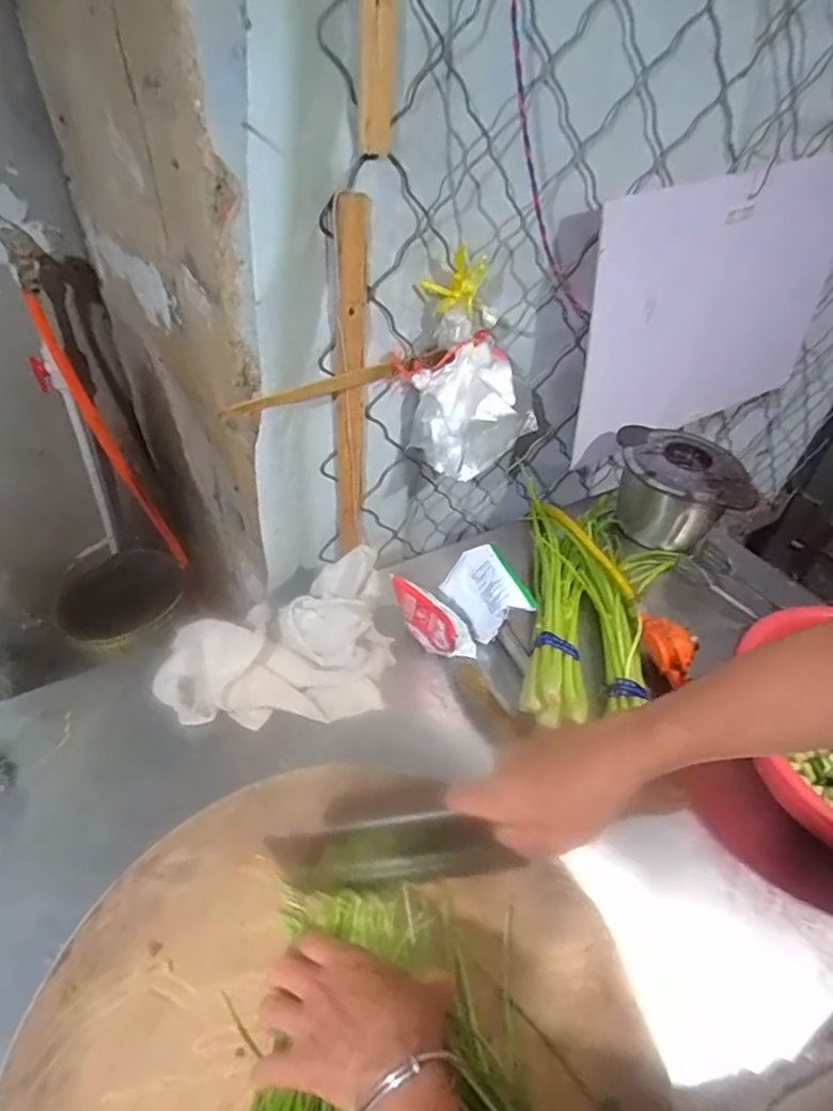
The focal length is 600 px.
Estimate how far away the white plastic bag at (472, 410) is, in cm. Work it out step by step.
Edge pixels: (409, 444), (514, 383)
Real size ≈ 19.0 cm
Apparent size = √((514 - 409)² + (444 - 383)²) = 121 px
Depth = focal length × real size / apparent size = 600 × 19.0 / 121 = 94.2 cm
